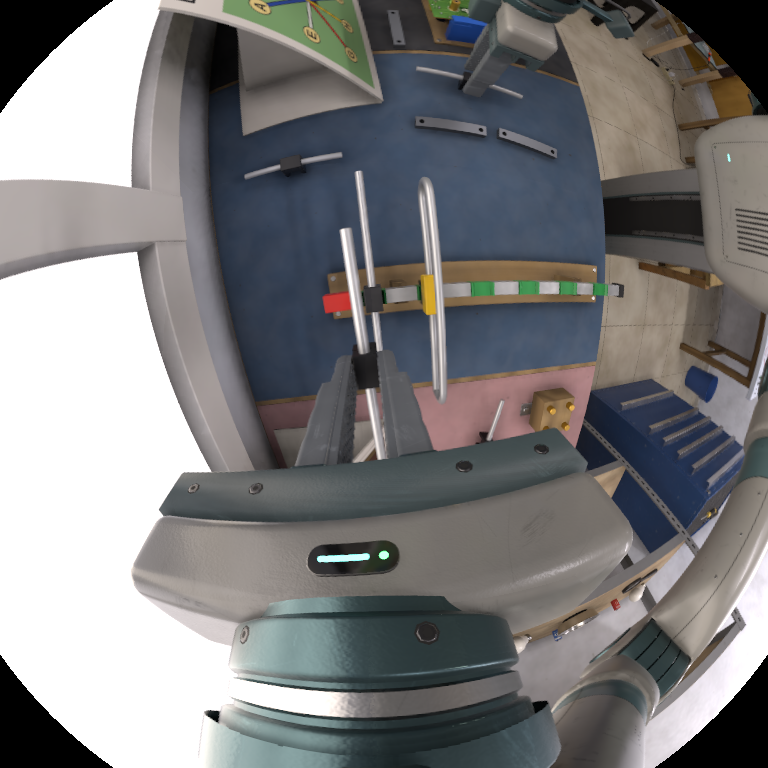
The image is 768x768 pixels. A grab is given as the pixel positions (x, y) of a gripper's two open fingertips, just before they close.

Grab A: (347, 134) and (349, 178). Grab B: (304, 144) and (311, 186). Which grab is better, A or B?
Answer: B

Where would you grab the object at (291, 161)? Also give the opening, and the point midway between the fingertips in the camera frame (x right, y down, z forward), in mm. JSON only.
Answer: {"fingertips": [[295, 146], [301, 189]], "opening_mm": 66, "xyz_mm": [-108, -273, 272]}

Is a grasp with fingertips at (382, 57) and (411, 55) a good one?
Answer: No

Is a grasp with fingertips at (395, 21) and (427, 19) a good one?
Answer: No

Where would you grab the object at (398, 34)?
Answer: [[381, 30], [407, 30]]

